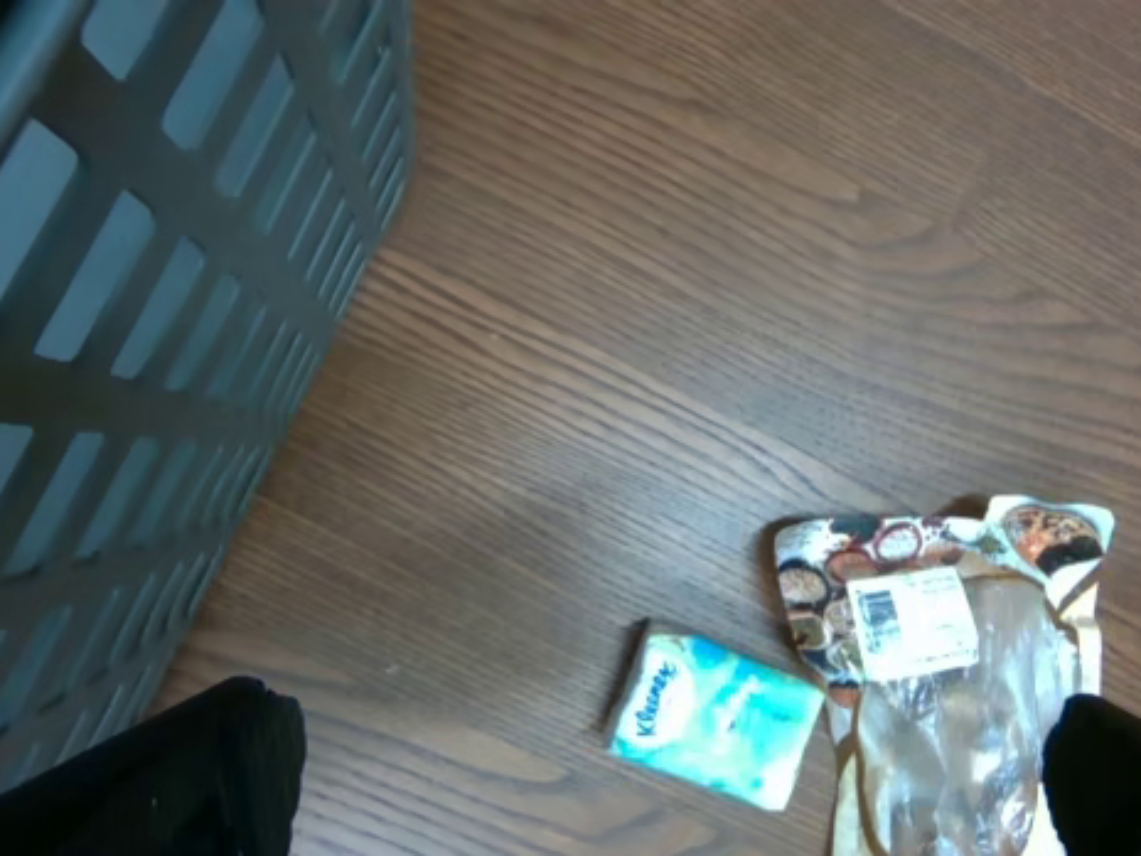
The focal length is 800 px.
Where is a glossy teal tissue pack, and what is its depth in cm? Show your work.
Pixel: (714, 714)
Opposite edges: (627, 685), (803, 748)
Apparent span = √((803 - 627)² + (748 - 685)²) = 187 px
Actual span ≈ 7.5 cm
Distance = focal length · actual span / apparent span = 800 · 7.5 / 187 = 32.1 cm
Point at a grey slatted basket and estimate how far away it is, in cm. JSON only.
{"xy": [146, 148], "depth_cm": 12.5}
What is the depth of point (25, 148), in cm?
9.9
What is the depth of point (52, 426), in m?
0.136
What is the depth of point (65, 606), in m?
0.175
